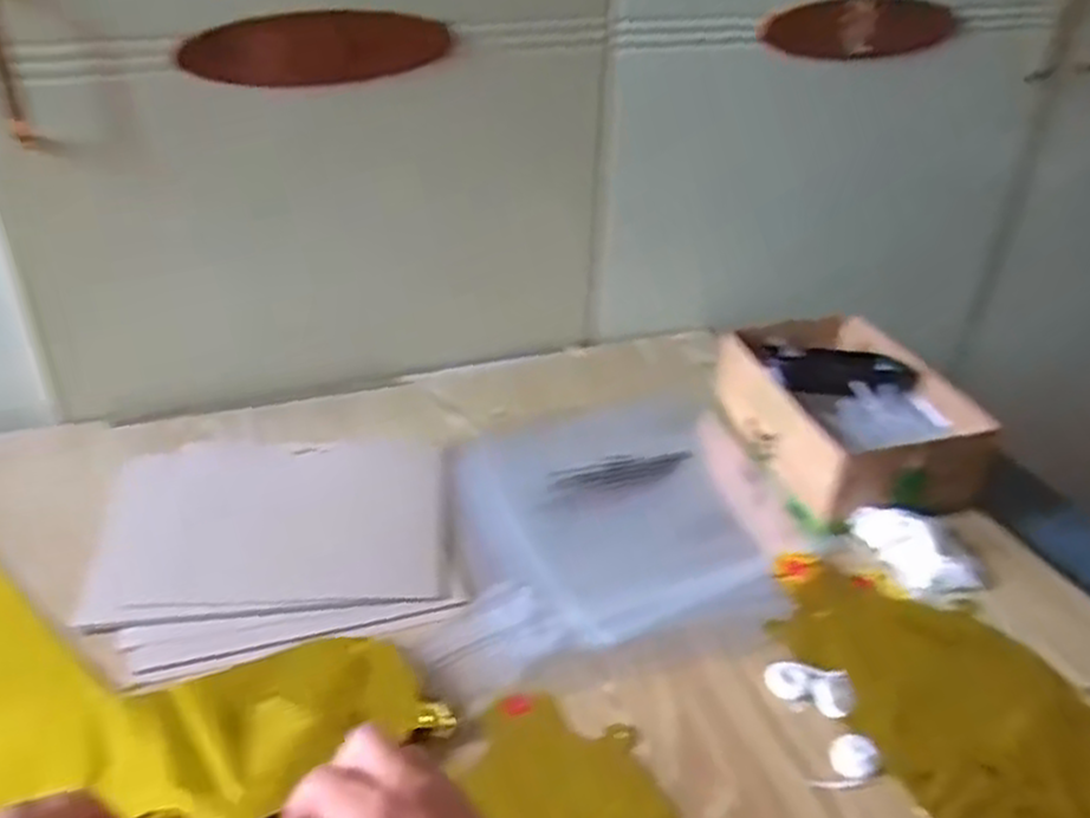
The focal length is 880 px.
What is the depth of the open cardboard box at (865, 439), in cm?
67.9
